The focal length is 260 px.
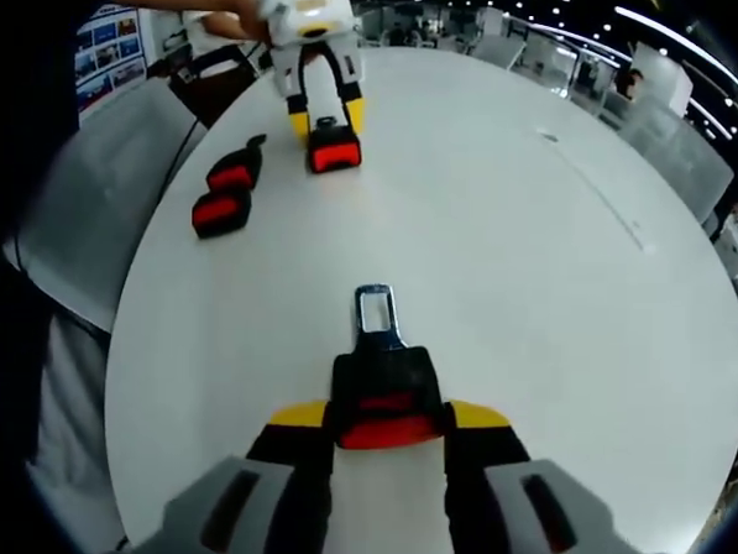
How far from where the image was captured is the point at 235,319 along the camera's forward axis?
0.518ft

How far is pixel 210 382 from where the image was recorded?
0.133 m

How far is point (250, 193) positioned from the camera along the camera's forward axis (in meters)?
0.223

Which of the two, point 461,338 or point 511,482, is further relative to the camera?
point 461,338

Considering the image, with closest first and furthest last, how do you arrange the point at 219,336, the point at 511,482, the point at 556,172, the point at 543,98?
the point at 511,482, the point at 219,336, the point at 556,172, the point at 543,98

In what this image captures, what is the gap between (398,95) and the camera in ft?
1.333

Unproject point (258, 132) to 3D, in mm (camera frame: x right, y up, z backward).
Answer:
(-172, 226, -337)

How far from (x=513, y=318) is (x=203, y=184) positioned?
35.2 cm

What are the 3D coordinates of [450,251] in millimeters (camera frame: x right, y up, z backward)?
(59, 19, -181)

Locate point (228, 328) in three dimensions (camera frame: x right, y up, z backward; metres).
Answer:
(-0.095, -0.033, -0.155)

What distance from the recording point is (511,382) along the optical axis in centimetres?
12.6

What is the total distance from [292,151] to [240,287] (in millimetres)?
192

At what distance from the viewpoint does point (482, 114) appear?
0.360 meters

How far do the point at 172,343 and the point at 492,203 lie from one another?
11.41 inches

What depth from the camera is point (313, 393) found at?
5.13 inches

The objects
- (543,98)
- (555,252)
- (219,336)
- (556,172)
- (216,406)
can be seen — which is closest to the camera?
(216,406)

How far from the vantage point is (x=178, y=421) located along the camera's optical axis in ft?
0.384

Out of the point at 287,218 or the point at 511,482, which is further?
the point at 287,218

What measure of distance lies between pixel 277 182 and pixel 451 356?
22.5 centimetres

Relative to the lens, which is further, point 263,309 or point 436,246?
point 436,246

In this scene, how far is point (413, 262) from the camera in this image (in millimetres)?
177

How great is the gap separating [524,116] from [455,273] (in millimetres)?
461

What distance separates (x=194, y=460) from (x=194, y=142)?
1.688 ft
